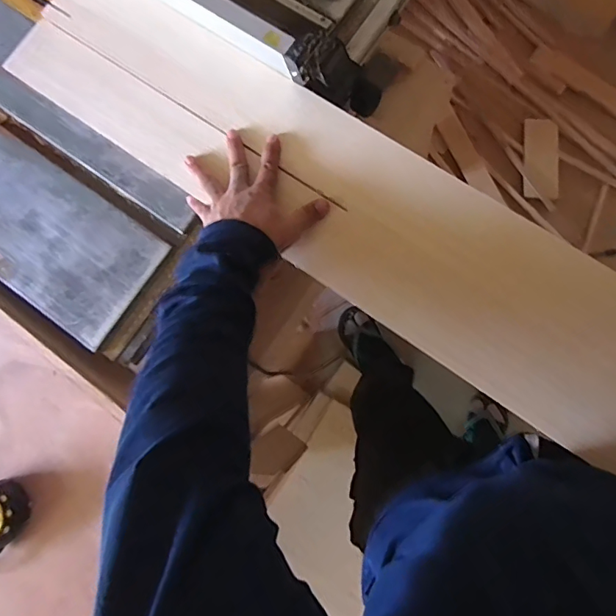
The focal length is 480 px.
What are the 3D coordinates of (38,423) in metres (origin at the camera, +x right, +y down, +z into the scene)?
(-0.303, 0.126, 0.620)

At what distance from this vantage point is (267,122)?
1.887 feet

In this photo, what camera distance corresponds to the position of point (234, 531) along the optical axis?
0.978 feet

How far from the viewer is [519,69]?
1.290 metres

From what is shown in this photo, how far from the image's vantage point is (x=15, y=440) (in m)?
0.627

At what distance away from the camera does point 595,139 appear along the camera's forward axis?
123.9 cm

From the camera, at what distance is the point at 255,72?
0.579 meters

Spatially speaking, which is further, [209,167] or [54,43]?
[54,43]

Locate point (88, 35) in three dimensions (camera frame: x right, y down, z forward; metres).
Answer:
(-0.282, -0.357, 0.629)

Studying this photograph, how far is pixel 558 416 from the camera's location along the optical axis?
482mm

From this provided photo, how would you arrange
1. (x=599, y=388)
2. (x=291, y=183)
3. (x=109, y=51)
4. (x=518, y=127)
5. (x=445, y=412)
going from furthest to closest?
(x=518, y=127) > (x=445, y=412) > (x=109, y=51) > (x=291, y=183) > (x=599, y=388)

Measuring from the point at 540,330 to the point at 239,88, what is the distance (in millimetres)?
457

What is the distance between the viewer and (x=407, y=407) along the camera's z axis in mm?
1088

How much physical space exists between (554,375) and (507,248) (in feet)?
0.468

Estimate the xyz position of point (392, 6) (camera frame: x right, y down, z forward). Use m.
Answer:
(0.114, -0.409, 0.597)

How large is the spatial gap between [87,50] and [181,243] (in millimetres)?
283

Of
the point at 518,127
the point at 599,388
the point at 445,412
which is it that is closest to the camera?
the point at 599,388

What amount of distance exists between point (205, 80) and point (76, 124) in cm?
18.5

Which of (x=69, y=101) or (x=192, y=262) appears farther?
(x=69, y=101)

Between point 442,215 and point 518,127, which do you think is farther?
point 518,127

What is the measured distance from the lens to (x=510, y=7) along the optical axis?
129.5 cm

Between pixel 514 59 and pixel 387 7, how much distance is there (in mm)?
934

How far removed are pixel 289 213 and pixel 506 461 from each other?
38.5 cm
